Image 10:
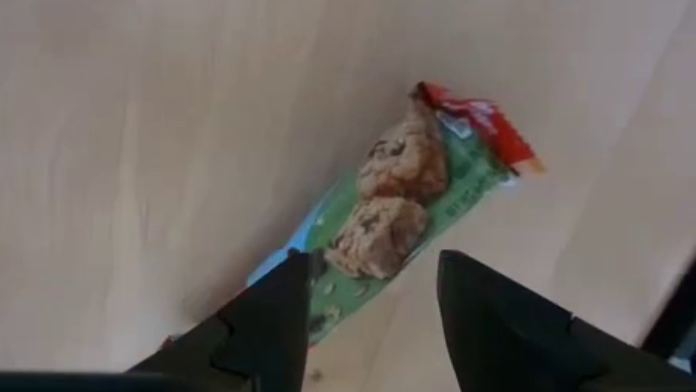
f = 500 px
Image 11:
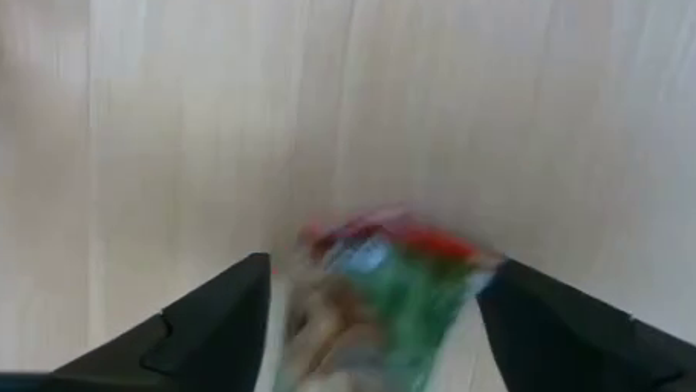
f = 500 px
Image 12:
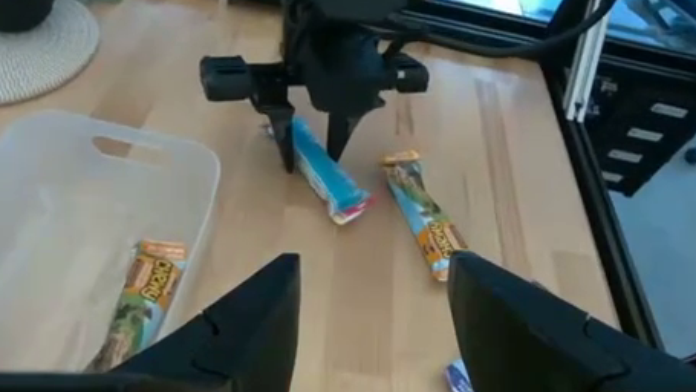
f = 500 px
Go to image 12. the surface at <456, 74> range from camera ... 595 millimeters
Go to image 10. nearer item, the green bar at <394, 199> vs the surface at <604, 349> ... The surface at <604, 349>
